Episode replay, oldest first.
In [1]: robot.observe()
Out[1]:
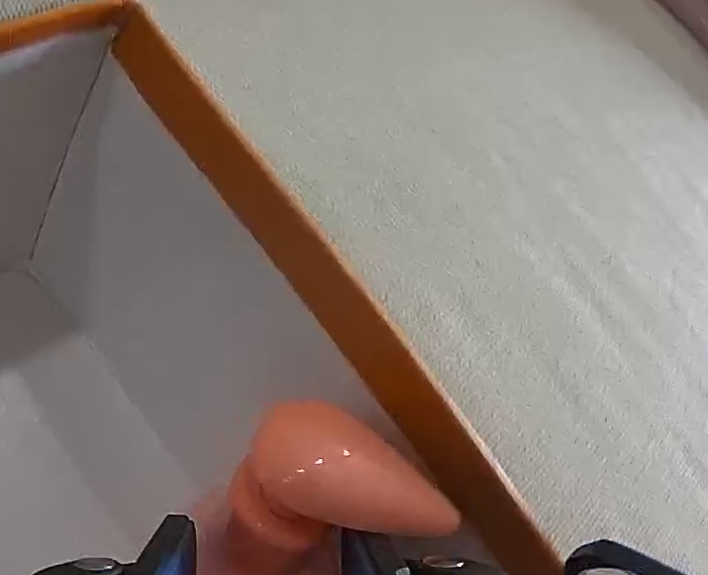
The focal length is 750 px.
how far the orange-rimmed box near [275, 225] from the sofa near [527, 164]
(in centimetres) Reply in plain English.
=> Measured point to point, the orange-rimmed box near [275, 225] and the sofa near [527, 164] are 25.4 cm apart.
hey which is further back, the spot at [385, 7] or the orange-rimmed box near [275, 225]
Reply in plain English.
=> Of the spot at [385, 7] and the orange-rimmed box near [275, 225], the one with the larger depth is the spot at [385, 7].
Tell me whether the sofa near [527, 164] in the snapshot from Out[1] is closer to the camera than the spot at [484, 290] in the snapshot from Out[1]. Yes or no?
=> No
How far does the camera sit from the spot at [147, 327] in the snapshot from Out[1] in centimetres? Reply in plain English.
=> The z-distance from the camera to the spot at [147, 327] in the snapshot from Out[1] is 20.3 cm.
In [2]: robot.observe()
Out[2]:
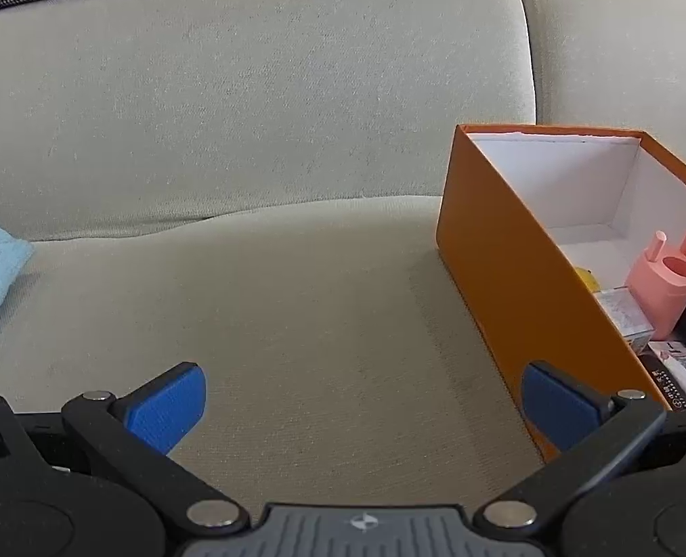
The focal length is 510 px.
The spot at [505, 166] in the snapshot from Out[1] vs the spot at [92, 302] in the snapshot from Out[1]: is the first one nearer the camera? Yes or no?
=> No
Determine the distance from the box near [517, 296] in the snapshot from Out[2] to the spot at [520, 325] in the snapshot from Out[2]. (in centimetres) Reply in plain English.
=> The segment joining the box near [517, 296] in the snapshot from Out[2] and the spot at [520, 325] in the snapshot from Out[2] has a length of 1.9 cm.
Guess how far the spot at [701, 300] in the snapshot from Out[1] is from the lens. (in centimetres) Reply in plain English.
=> The spot at [701, 300] in the snapshot from Out[1] is at a depth of 39.0 cm.
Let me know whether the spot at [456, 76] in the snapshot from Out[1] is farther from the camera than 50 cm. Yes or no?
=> No
